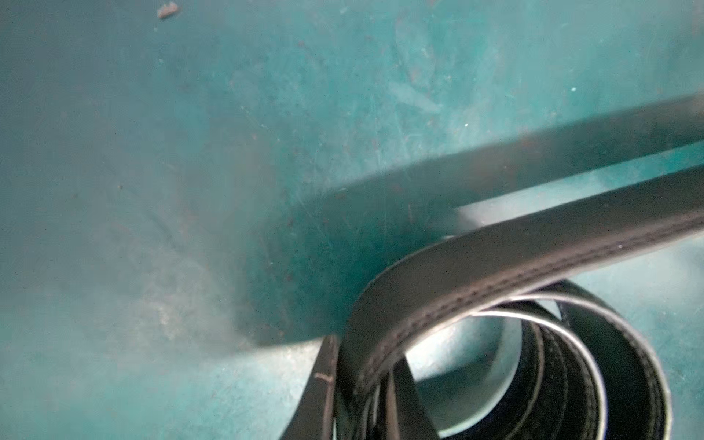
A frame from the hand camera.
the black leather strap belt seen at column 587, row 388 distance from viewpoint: 98mm
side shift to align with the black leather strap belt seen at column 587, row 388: 95mm right
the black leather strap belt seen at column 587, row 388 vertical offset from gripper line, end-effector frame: 14mm down
